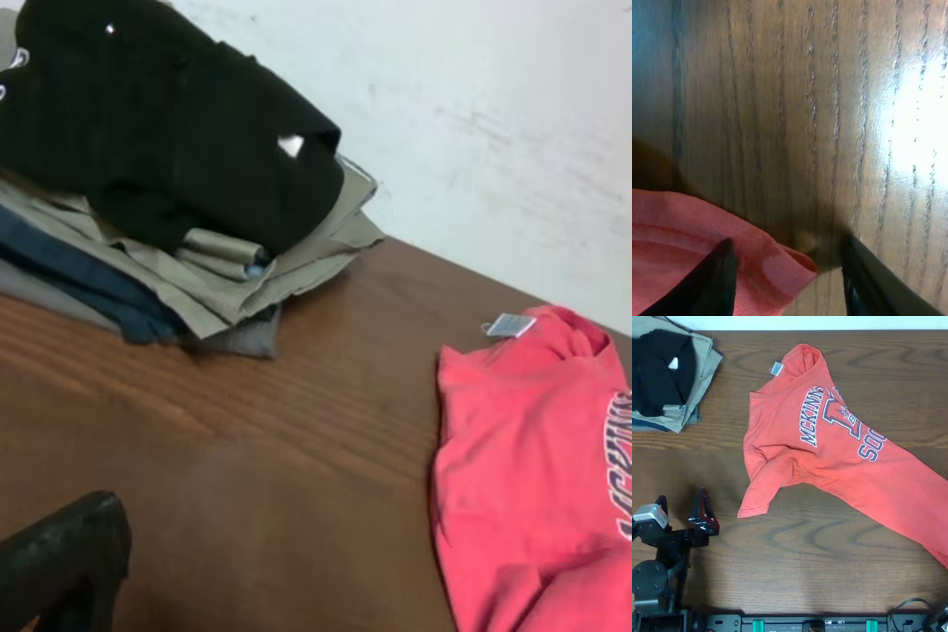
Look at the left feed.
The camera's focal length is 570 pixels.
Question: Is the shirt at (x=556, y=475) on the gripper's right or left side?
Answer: right

